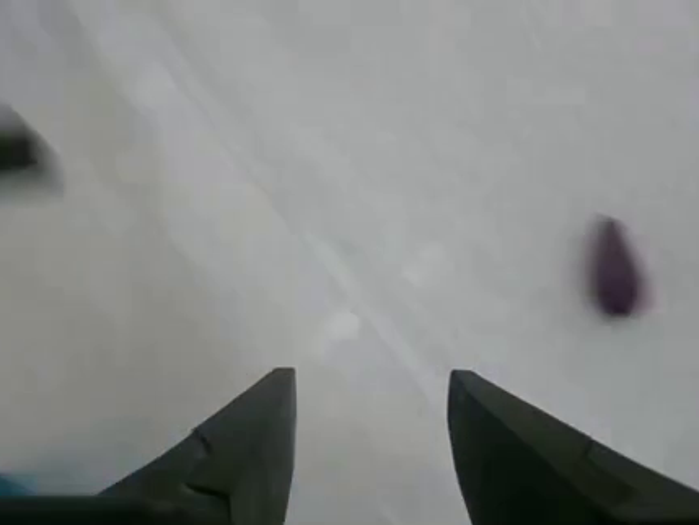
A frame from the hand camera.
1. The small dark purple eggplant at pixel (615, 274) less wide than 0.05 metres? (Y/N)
Y
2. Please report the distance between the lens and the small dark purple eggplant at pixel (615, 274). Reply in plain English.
The small dark purple eggplant at pixel (615, 274) lies at roughly 31 centimetres from the camera.
